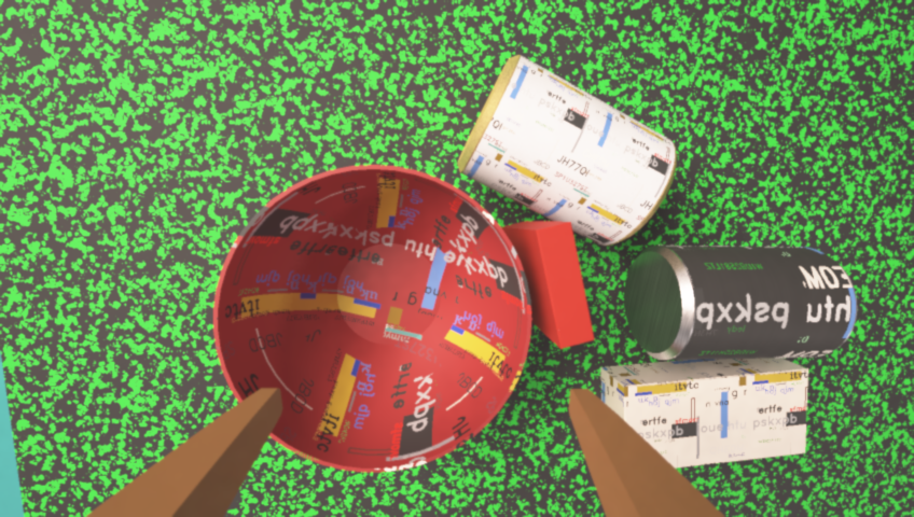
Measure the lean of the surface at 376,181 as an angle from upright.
16 deg

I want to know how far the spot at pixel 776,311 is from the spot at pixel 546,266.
14.4 centimetres

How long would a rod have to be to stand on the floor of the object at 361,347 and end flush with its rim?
8.0 centimetres

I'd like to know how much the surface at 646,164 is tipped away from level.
10 deg

